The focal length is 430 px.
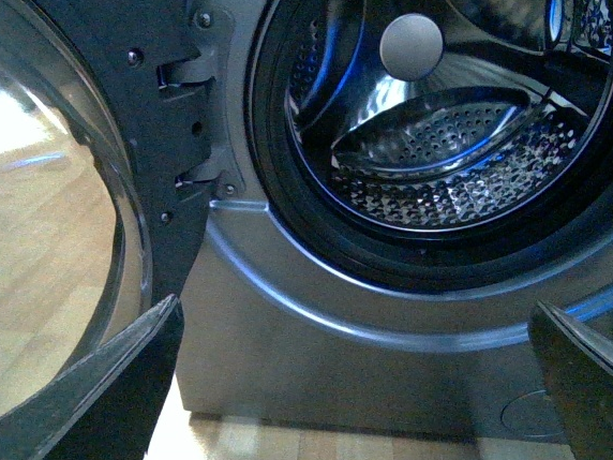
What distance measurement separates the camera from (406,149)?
72.3 centimetres

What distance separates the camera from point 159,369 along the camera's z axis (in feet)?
0.284

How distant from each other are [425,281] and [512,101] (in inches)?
14.21

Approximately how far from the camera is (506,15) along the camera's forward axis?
667mm

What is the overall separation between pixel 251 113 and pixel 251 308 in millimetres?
235

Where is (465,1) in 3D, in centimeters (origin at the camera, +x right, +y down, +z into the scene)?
(25.8, -36.9, 68.6)

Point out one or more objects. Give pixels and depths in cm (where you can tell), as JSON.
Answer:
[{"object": "washing machine", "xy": [324, 368]}, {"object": "rubber gasket", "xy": [275, 184], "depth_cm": 42.6}]

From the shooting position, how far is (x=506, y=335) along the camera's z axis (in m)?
0.500

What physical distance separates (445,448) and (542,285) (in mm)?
312

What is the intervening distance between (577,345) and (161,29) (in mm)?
304

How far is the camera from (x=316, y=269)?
0.473 m

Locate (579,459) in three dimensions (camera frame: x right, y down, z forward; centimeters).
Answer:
(5.2, 4.4, 8.0)

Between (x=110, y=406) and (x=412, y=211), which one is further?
(x=412, y=211)

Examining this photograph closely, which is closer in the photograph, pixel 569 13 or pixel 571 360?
pixel 571 360

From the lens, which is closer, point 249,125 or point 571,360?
point 571,360

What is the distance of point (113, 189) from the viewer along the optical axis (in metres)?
0.235

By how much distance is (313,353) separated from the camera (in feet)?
1.779

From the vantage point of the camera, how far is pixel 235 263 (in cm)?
46.6
